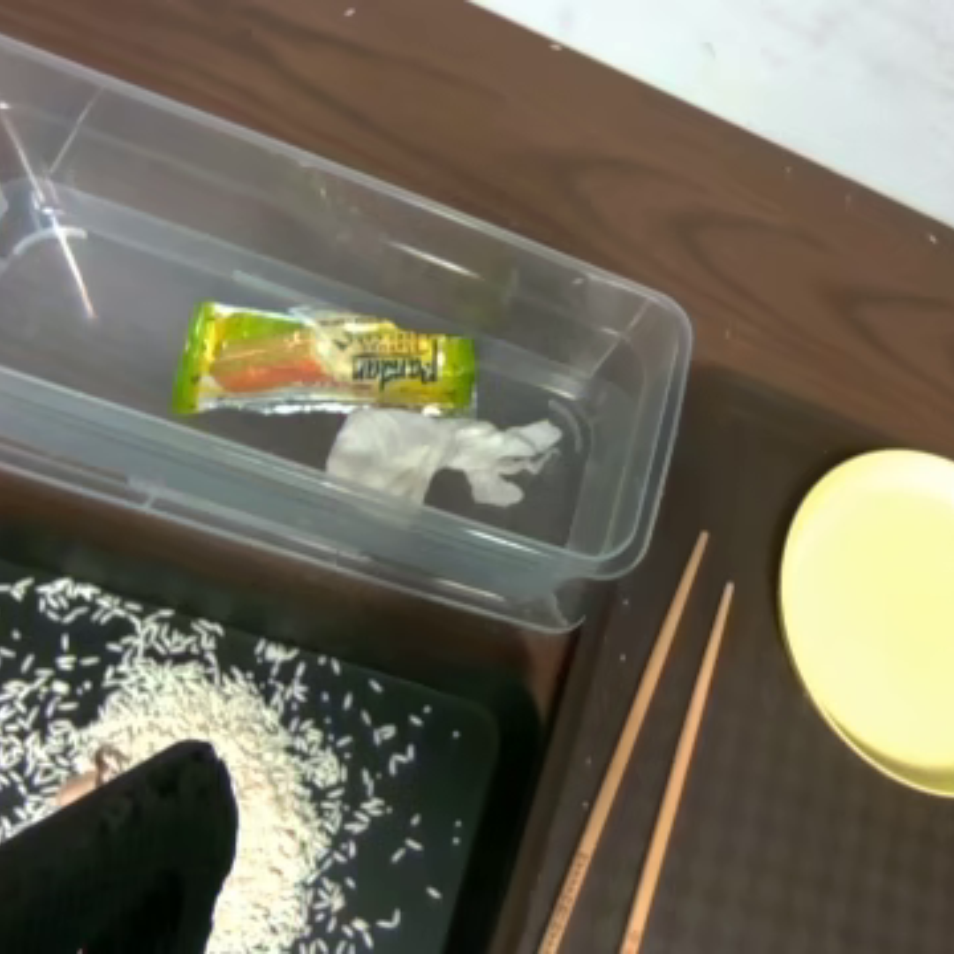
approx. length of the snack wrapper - 5.2 inches
